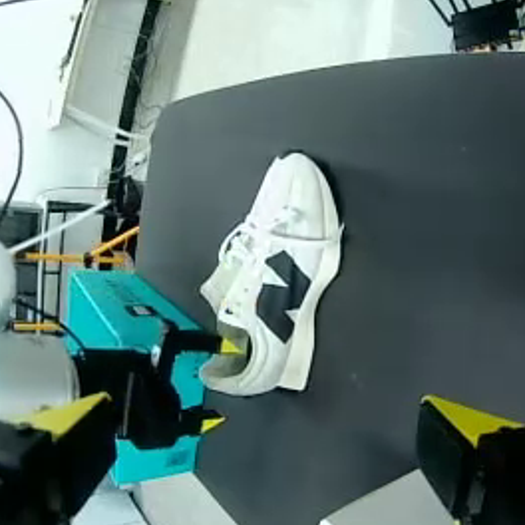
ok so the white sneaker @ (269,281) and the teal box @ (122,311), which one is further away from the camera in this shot the teal box
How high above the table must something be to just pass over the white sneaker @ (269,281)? ~0.093m
